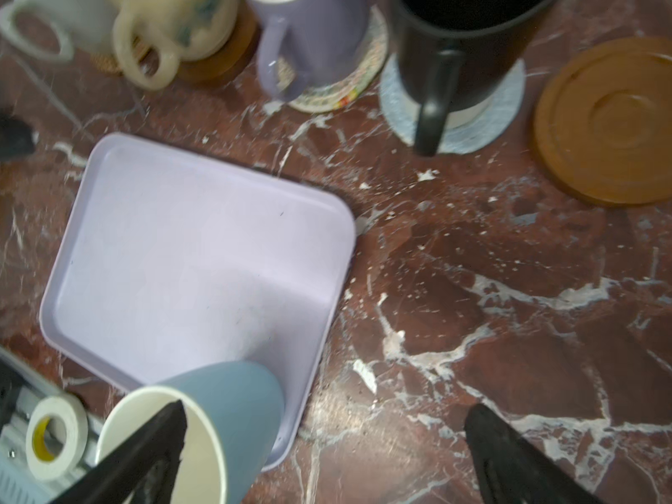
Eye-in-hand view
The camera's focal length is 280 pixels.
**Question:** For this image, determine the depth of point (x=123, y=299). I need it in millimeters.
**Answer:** Approximately 283 millimeters.

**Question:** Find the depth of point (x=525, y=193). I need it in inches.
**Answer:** Approximately 8.6 inches.

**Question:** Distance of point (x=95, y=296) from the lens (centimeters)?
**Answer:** Depth: 29.1 centimeters.

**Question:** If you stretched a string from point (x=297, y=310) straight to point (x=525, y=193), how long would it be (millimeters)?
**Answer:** 196 millimeters or so.

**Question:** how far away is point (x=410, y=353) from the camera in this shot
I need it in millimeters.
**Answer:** Somewhere near 224 millimeters.

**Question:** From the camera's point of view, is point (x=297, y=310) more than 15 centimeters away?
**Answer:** yep

